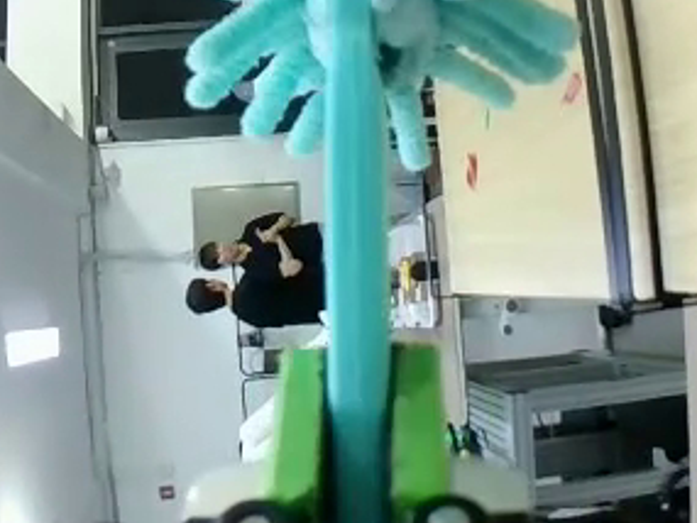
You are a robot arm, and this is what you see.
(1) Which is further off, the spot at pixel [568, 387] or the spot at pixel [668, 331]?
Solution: the spot at pixel [668, 331]
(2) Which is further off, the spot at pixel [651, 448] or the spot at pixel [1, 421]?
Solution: the spot at pixel [1, 421]
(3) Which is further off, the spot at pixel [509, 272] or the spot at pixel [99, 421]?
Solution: the spot at pixel [99, 421]
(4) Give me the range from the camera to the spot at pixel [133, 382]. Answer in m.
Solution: about 5.46 m
